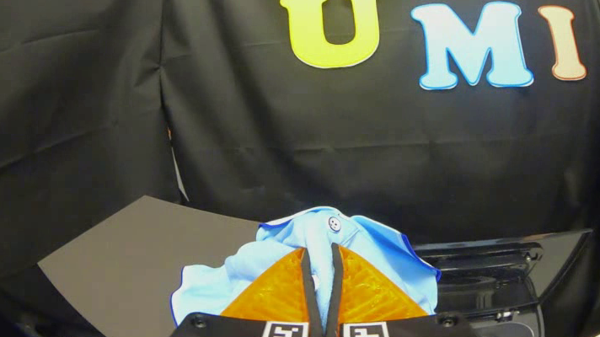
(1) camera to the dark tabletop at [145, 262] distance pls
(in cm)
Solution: ~31.4 cm
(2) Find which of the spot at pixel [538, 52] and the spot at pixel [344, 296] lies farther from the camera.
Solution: the spot at pixel [538, 52]
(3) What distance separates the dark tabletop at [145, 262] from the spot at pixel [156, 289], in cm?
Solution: ~6.3 cm
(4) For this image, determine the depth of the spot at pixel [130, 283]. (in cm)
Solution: ~26.9 cm
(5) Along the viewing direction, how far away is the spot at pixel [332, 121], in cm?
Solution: ~83.3 cm
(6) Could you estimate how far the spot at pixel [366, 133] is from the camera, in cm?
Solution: ~81.1 cm
